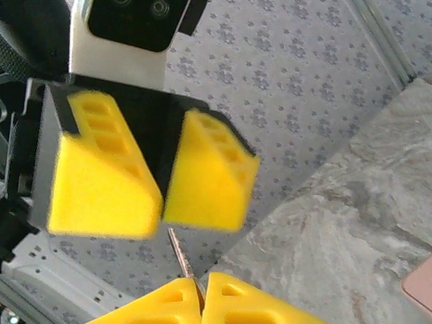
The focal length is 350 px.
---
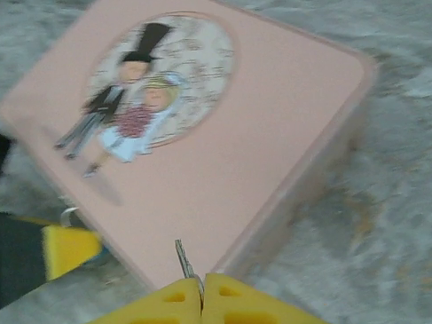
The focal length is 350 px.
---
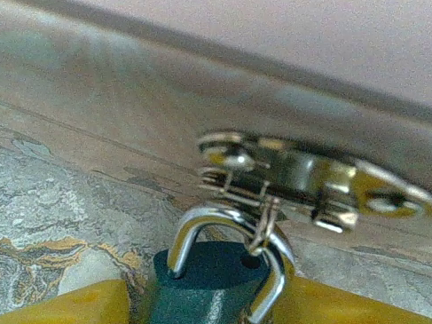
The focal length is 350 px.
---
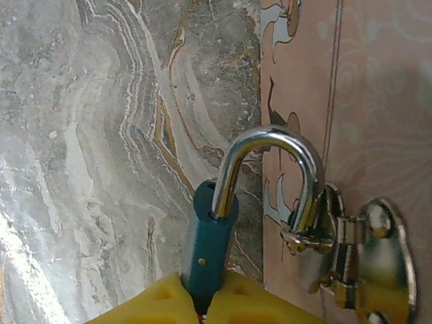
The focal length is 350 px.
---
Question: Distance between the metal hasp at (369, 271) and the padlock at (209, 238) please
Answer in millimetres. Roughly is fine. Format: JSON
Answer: {"estimate_mm": 32}

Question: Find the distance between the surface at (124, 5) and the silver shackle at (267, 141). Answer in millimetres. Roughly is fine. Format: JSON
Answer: {"estimate_mm": 81}

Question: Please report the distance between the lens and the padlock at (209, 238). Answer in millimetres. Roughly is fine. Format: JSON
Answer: {"estimate_mm": 77}

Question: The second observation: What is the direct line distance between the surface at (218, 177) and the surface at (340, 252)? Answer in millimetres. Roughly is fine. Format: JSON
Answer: {"estimate_mm": 110}

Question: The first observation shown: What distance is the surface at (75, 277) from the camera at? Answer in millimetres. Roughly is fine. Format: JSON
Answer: {"estimate_mm": 454}

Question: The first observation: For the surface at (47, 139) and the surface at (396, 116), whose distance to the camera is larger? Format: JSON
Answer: {"estimate": "surface at (396, 116)"}

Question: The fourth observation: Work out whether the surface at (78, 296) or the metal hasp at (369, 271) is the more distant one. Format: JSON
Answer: {"estimate": "surface at (78, 296)"}

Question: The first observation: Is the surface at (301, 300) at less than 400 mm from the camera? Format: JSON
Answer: {"estimate": false}

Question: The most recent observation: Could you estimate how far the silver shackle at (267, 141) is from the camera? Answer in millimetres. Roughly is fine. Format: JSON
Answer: {"estimate_mm": 70}

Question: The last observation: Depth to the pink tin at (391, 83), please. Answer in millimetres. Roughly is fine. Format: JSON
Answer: {"estimate_mm": 54}

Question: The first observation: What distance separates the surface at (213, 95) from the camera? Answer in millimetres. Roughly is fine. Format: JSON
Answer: {"estimate_mm": 783}

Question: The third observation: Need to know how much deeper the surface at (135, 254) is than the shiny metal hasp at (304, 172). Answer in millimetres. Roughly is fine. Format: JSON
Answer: {"estimate_mm": 55}

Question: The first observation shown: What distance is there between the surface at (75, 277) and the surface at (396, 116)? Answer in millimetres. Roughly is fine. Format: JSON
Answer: {"estimate_mm": 694}

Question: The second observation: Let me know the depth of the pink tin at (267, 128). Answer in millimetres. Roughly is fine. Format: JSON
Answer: {"estimate_mm": 199}

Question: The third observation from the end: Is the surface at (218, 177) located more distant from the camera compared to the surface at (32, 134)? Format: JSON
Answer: {"estimate": false}

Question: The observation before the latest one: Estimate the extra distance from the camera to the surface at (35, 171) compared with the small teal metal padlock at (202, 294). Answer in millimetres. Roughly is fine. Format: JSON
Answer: {"estimate_mm": 37}

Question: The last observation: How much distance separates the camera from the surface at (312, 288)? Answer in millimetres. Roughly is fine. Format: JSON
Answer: {"estimate_mm": 79}

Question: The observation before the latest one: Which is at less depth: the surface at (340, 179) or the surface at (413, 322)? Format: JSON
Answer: {"estimate": "surface at (340, 179)"}

